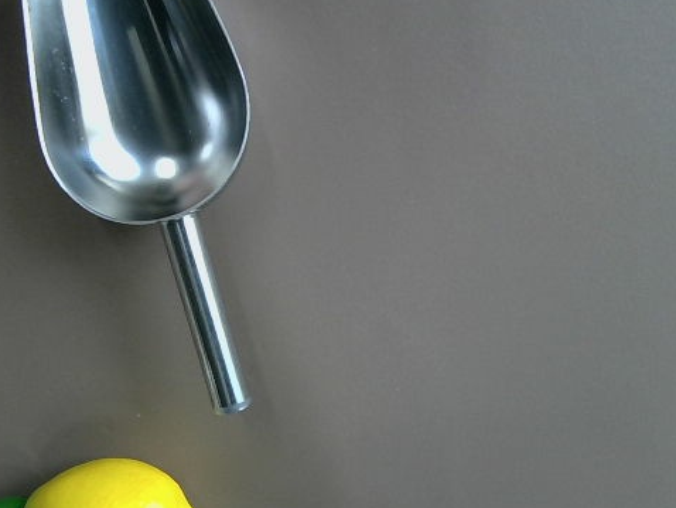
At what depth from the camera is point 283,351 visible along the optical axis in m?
0.359

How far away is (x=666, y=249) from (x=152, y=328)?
0.275 m

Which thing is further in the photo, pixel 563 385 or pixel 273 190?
pixel 563 385

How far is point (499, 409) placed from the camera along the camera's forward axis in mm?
367

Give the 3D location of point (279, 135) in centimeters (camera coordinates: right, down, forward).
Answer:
(-3.0, -6.0, 33.1)

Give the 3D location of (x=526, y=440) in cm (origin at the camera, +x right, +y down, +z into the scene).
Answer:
(10.6, 10.5, 37.1)

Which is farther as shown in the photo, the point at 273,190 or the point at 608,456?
the point at 608,456

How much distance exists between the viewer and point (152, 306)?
0.352 meters

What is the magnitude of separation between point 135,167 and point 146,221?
0.113ft

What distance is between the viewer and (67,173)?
29.4 centimetres

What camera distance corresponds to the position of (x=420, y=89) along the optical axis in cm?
32.6

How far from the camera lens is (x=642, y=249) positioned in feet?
1.133

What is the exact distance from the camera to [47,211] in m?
0.340

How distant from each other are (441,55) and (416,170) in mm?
56

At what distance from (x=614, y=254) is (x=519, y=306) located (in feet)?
0.177

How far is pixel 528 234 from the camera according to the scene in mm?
343

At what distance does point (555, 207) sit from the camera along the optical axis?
0.340 metres

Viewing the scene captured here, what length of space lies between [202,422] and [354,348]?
0.098 meters

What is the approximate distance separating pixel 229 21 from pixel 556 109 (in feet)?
0.540

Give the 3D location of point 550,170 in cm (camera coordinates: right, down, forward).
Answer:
(10.6, -4.2, 33.5)

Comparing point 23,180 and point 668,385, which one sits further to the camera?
point 668,385
